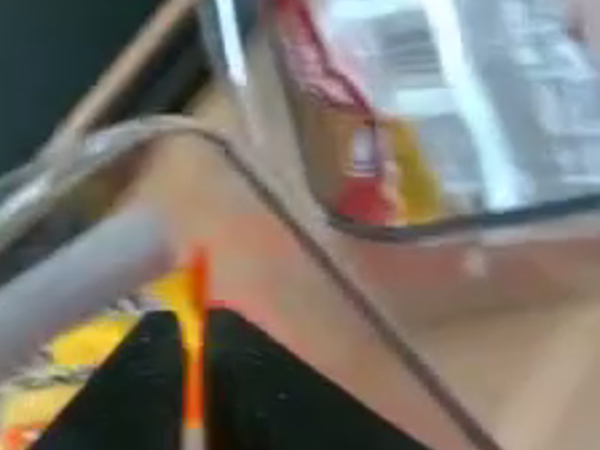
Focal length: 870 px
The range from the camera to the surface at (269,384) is 84 mm.
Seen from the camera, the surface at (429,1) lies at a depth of 284 mm.
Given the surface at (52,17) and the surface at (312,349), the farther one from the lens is the surface at (52,17).
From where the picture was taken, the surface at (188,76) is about 330 mm away.
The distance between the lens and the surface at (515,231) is 257 mm.
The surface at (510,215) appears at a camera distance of 256 mm.
